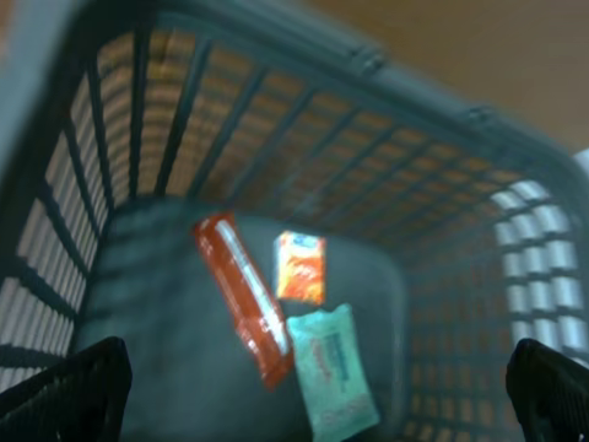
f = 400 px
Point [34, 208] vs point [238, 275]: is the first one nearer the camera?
yes
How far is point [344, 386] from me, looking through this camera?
16.3 inches
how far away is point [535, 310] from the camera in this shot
14.2 inches
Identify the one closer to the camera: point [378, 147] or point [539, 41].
point [378, 147]
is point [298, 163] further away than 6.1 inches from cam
yes
